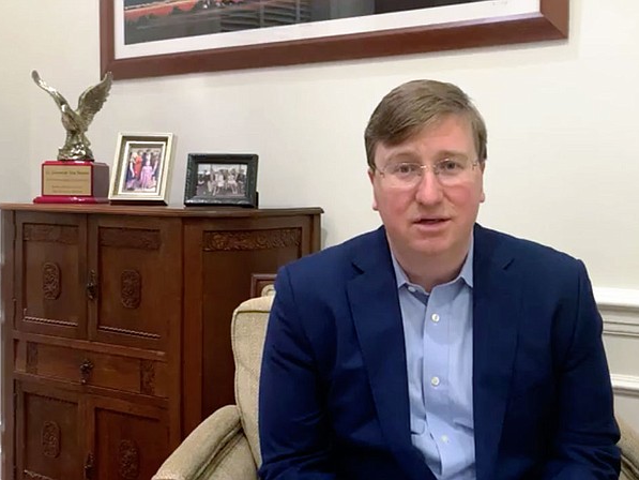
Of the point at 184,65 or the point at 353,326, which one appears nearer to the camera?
the point at 353,326

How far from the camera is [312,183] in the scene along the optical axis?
2374 millimetres

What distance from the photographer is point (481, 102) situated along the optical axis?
2.08m

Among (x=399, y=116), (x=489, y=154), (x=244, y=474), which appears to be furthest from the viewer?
(x=489, y=154)

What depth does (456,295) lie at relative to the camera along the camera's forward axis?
1431 mm

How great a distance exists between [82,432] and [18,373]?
314 millimetres

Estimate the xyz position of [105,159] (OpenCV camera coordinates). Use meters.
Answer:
(-0.77, -0.29, 2.81)

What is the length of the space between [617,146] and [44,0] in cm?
214

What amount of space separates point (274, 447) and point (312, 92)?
1.23 m

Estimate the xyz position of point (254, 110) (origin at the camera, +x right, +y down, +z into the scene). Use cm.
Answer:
(-21, -41, 247)

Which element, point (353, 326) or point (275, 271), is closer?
point (353, 326)

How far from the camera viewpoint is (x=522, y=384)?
4.51ft

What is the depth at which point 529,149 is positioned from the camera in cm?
203

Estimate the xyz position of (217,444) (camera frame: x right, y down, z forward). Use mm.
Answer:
(-215, 432, 1655)

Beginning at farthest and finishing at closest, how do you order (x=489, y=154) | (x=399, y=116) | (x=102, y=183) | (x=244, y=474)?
(x=102, y=183), (x=489, y=154), (x=244, y=474), (x=399, y=116)

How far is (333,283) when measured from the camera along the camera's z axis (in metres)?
1.46

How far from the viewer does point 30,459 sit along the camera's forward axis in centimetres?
238

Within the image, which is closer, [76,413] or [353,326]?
[353,326]

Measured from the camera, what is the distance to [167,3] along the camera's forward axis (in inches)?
103

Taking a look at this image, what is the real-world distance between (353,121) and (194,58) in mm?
622

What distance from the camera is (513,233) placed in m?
2.07

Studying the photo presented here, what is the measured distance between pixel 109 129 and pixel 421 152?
5.77 ft

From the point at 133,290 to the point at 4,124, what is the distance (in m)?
1.23
